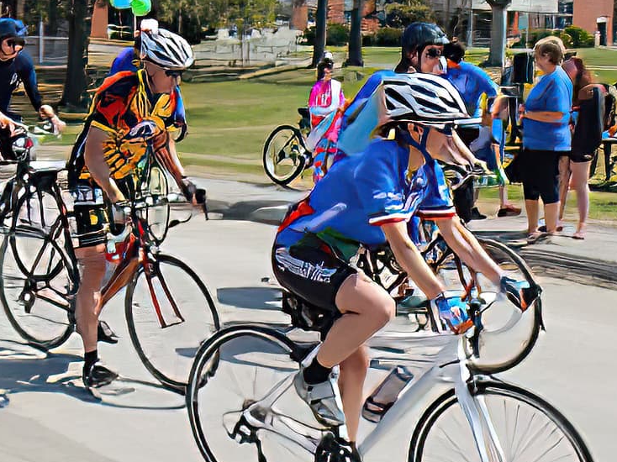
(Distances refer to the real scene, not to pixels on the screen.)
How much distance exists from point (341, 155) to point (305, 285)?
237cm

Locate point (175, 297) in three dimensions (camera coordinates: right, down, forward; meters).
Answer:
(-0.80, 0.40, 6.68)

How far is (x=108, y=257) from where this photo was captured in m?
6.66

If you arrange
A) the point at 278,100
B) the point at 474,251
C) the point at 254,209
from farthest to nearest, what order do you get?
the point at 278,100
the point at 254,209
the point at 474,251

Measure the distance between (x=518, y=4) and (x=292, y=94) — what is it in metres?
42.3

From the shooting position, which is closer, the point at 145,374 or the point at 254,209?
the point at 145,374

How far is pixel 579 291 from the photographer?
407 inches

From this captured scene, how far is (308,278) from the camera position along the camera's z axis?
491 centimetres

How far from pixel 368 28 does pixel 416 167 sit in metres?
68.4

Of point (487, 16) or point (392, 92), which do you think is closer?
point (392, 92)

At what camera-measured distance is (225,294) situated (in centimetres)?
953

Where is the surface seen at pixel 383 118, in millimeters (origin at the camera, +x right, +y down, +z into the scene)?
(326, -490, 4889)

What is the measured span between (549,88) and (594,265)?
1.84 metres

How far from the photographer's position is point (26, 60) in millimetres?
10097

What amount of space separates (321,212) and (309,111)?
967 centimetres

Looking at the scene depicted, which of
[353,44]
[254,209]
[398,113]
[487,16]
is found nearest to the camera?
[398,113]

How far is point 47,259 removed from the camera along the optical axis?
754 cm

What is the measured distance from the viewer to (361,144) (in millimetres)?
6690

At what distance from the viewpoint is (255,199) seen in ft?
49.2

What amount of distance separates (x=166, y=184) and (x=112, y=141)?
6.00 metres

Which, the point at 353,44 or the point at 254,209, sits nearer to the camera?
the point at 254,209

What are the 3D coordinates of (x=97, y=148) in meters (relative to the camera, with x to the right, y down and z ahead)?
(-1.26, -0.49, 6.58)

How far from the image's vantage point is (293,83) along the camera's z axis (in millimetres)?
41012
